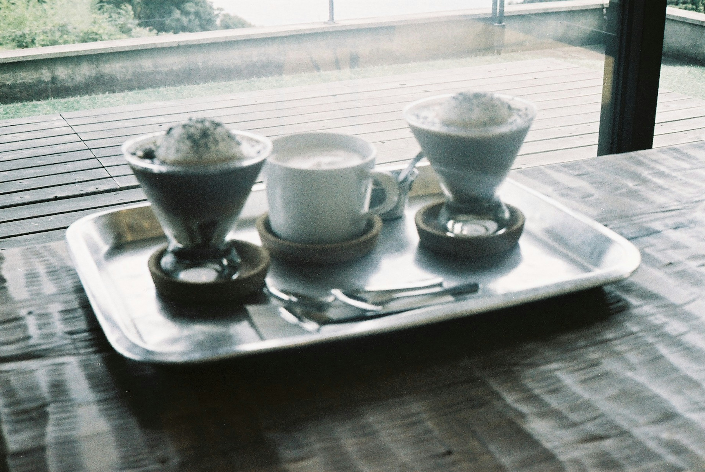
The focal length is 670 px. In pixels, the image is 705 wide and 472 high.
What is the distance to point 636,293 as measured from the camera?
1.63ft

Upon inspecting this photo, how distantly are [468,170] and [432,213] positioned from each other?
81mm

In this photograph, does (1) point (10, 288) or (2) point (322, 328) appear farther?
(1) point (10, 288)

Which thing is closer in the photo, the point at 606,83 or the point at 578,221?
the point at 578,221

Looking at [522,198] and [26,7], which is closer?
[522,198]

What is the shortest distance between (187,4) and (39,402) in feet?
4.40

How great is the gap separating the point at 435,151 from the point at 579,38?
3.80 ft

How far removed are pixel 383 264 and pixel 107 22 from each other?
1.20m

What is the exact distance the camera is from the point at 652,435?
36 cm

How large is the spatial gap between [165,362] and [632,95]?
1243 millimetres

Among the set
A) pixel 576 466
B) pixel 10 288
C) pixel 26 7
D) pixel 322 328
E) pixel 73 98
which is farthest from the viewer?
pixel 73 98

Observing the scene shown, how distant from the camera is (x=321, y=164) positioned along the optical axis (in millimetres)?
534

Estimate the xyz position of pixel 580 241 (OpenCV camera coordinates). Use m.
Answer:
(0.20, 0.00, 0.58)

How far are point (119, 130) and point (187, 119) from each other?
4.51 ft

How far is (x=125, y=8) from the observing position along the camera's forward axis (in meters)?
1.46

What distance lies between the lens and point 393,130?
1737 millimetres

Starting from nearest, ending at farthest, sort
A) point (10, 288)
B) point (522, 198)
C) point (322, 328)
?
point (322, 328) → point (10, 288) → point (522, 198)

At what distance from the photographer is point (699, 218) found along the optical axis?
2.03 feet

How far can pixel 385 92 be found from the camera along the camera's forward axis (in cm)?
185

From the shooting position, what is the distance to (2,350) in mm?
446

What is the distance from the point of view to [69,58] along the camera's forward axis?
1.52 meters

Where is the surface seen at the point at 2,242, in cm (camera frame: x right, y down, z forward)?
(-70, 1, 134)

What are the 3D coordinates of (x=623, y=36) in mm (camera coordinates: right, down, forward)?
(549, -405, 1361)
